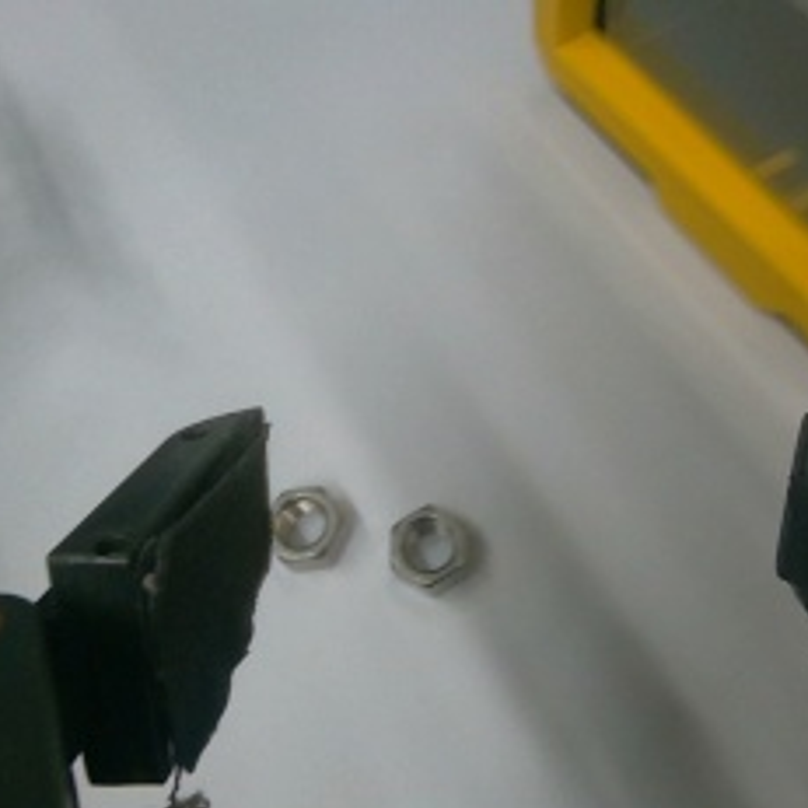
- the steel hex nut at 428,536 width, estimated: 0.9 inches
